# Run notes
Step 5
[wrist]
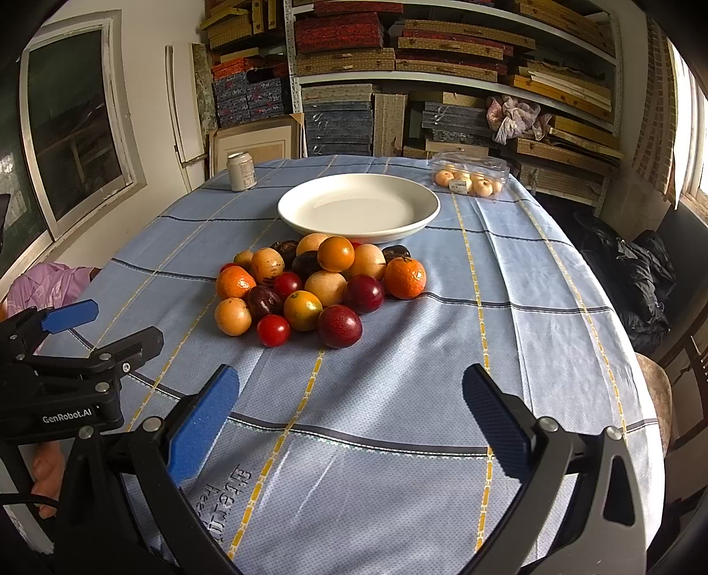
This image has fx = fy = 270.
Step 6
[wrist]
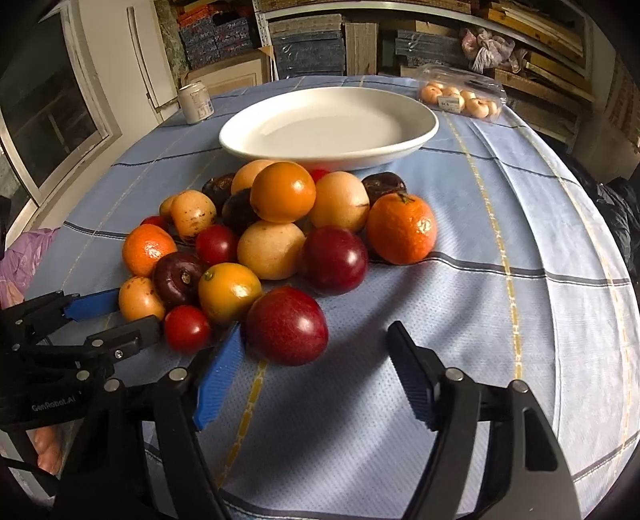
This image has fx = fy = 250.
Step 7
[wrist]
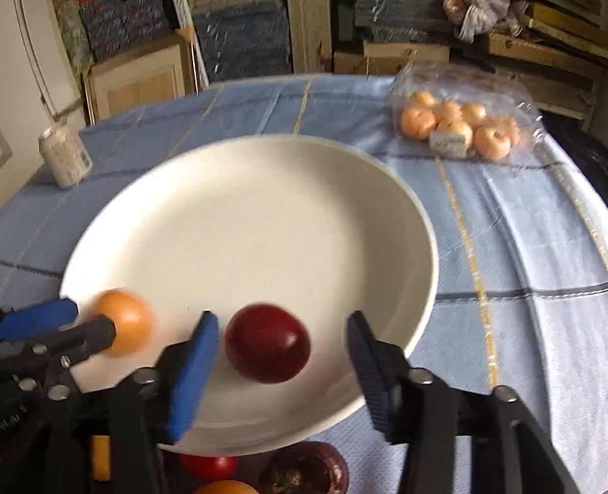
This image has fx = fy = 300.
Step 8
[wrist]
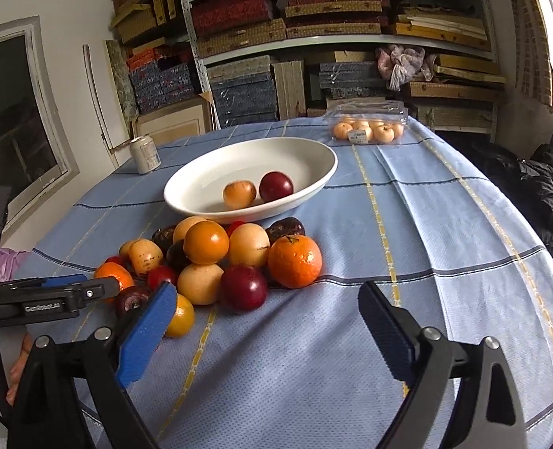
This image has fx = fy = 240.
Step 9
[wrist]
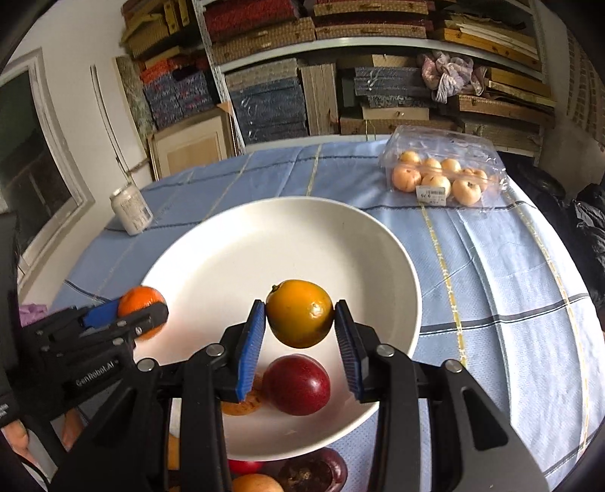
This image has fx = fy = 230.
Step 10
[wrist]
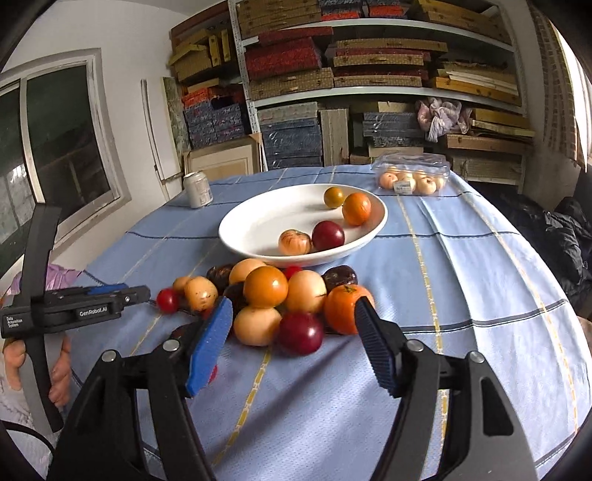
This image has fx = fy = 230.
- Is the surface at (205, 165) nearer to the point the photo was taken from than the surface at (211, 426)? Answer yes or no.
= no
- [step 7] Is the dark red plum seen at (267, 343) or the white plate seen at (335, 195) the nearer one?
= dark red plum
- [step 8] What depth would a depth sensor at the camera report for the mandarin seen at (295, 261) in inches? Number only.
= 7.4
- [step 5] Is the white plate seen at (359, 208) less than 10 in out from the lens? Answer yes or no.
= no
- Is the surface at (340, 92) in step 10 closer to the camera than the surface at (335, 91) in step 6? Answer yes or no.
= no
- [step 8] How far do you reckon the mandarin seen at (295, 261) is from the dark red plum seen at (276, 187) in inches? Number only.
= 4.4
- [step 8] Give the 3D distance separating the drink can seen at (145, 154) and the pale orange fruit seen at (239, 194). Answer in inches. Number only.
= 14.8
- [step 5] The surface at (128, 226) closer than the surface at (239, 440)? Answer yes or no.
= no
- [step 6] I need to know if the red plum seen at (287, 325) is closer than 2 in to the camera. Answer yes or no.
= no
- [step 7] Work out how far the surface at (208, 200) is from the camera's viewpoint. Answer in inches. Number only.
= 10.0
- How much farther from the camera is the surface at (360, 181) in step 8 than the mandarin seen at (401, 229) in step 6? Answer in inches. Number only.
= 7.7
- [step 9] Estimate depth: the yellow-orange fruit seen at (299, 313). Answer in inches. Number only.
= 4.3
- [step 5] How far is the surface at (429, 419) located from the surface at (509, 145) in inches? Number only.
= 56.5
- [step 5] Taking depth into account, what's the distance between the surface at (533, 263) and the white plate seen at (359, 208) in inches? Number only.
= 11.7
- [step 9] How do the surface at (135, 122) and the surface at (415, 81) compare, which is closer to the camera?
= surface at (415, 81)
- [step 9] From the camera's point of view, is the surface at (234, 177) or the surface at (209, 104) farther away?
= surface at (209, 104)
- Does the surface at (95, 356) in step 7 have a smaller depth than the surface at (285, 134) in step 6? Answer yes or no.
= yes
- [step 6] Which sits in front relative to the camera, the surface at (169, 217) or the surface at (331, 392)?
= surface at (331, 392)
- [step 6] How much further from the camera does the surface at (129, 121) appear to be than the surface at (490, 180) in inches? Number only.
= 28.5
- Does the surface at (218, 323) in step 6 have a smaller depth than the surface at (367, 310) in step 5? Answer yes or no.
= yes
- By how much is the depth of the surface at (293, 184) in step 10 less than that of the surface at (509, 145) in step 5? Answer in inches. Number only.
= 18.9
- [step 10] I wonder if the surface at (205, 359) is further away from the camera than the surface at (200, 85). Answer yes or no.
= no
